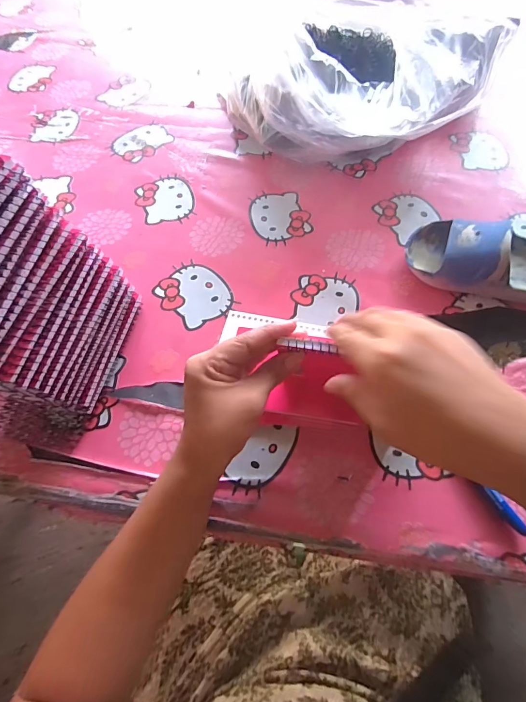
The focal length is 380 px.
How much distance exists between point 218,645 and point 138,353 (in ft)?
0.992

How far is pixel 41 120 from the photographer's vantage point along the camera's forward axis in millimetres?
589

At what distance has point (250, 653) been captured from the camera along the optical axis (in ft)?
1.377

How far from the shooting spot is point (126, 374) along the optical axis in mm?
407

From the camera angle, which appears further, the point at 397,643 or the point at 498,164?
the point at 498,164

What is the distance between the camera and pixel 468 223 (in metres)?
0.375

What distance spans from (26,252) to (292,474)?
27.7 cm

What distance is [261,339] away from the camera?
295 mm

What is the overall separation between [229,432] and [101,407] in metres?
0.171

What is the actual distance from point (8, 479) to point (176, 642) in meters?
0.236

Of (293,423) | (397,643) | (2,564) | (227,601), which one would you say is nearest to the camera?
(293,423)

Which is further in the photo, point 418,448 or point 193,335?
point 193,335

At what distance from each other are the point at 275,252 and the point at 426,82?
0.900 ft

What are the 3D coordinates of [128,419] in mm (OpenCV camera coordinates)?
(-126, 60, 389)

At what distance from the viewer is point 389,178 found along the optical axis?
46.8 cm

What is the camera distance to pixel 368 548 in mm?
323

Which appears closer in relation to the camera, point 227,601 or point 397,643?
point 397,643

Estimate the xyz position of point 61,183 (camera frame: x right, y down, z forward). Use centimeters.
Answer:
(-27.8, -23.7, 52.7)

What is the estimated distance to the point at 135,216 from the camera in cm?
49.0

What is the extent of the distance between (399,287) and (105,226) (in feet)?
1.223

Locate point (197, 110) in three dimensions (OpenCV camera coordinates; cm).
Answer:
(-10.3, -38.5, 56.5)

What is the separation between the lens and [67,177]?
0.533m

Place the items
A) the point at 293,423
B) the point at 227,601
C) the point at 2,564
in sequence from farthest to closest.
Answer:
the point at 2,564
the point at 227,601
the point at 293,423
